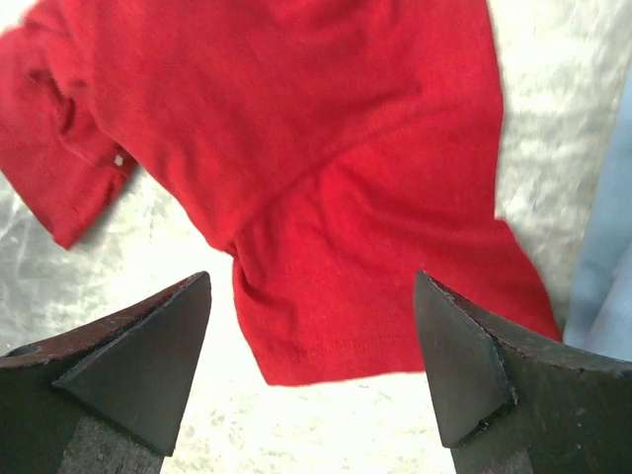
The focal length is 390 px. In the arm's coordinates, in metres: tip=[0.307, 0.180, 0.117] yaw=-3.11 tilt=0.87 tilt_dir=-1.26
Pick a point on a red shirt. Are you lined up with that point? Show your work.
Red shirt: at (321, 133)
Going straight down, the gripper lands at: (367, 256)
Error right in the image: about -0.027 m
Error up in the image: about 0.076 m
Image right, in the arm's axes = (cos(yaw), sin(yaw)) = (cos(-3.11), sin(-3.11)) = (-1.000, -0.032)
Image up, in the arm's axes = (-sin(yaw), cos(yaw)) = (0.032, -1.000)
Move = error right * image right + error up * image up = -0.027 * (-1.000, -0.032) + 0.076 * (0.032, -1.000) = (0.029, -0.075) m
New position = tip + move = (0.307, 0.180) + (0.029, -0.075) = (0.336, 0.105) m
Distance to move = sqrt(0.029^2 + (-0.075)^2) = 0.080 m
Lined up (within 0.02 m)? 0.080 >= 0.02, so no
